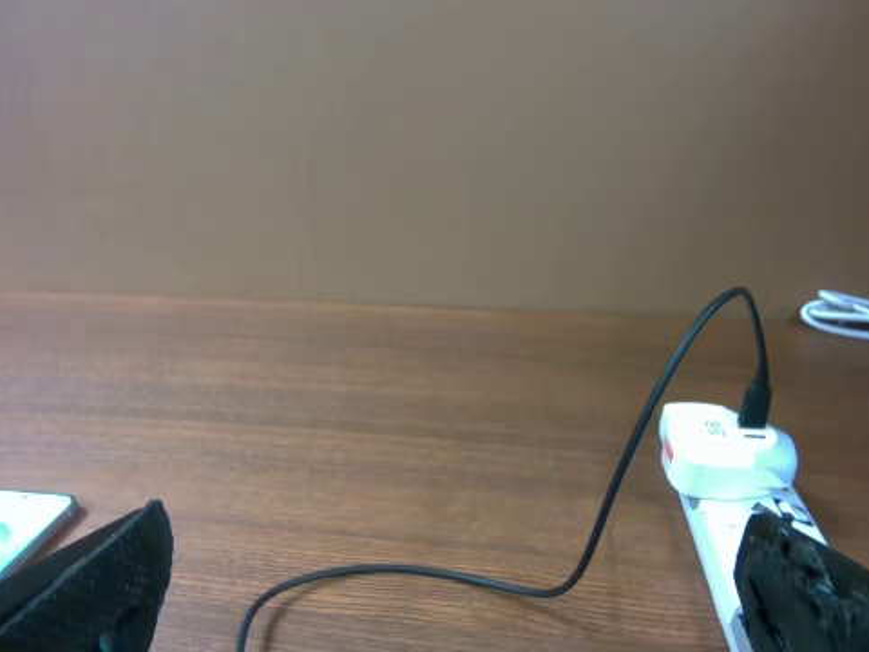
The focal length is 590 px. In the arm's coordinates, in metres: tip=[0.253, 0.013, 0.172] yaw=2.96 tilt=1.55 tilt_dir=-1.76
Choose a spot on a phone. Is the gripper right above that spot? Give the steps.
Phone: pixel (0, 526)
Spot straight below the gripper: below the picture
Error right in the picture ≈ -0.264 m
Error up in the picture ≈ 0.182 m
Picture right, in the arm's axes = (cos(yaw), sin(yaw)) = (cos(2.96), sin(2.96)) = (-0.984, 0.181)
Picture up, in the arm's axes = (-sin(yaw), cos(yaw)) = (-0.181, -0.984)
Move = error right * picture right + error up * picture up = -0.264 * (-0.984, 0.181) + 0.182 * (-0.181, -0.984) = (0.227, -0.227) m
Goal = tip + move = (0.253, 0.013) + (0.227, -0.227) = (0.480, -0.214) m
Distance to move = sqrt(0.227^2 + (-0.227)^2) = 0.321 m
Lined up (within 0.02 m)? 0.321 >= 0.02, so no
